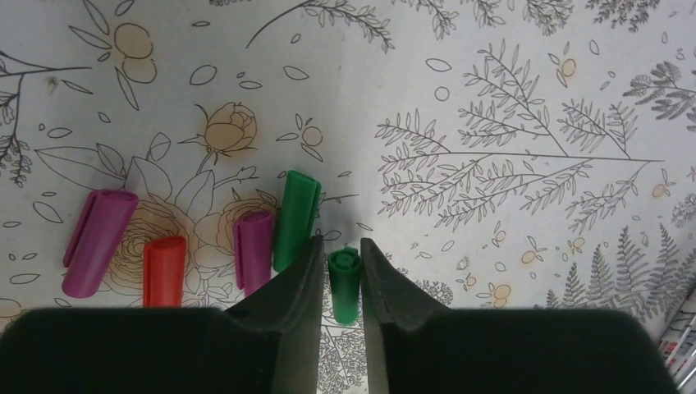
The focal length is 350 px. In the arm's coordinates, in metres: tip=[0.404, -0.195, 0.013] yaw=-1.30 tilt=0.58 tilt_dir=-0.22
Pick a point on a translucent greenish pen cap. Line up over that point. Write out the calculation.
Translucent greenish pen cap: pixel (303, 188)
Spot straight below the gripper: (344, 245)
Gap right in the picture: about -0.018 m
Gap up in the picture: about 0.029 m
Picture right, in the arm's axes = (cos(yaw), sin(yaw)) = (cos(-1.30), sin(-1.30)) = (0.267, -0.964)
Picture up, in the arm's axes = (-sin(yaw), cos(yaw)) = (0.964, 0.267)
Move = gap right * picture right + gap up * picture up = -0.018 * (0.267, -0.964) + 0.029 * (0.964, 0.267) = (0.023, 0.025) m
New position = tip + move = (0.404, -0.195) + (0.023, 0.025) = (0.427, -0.170) m
Distance to move = sqrt(0.023^2 + 0.025^2) = 0.034 m
Lined up already (within 0.02 m)? 0.034 >= 0.02, so no
